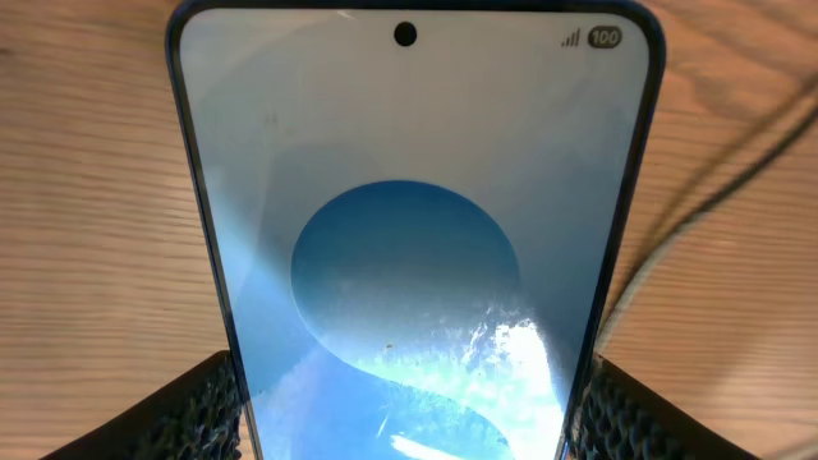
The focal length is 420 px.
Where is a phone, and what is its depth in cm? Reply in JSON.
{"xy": [416, 132], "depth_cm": 6.5}
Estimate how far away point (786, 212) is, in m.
0.188
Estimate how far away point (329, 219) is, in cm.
7.1
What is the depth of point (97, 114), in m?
0.122
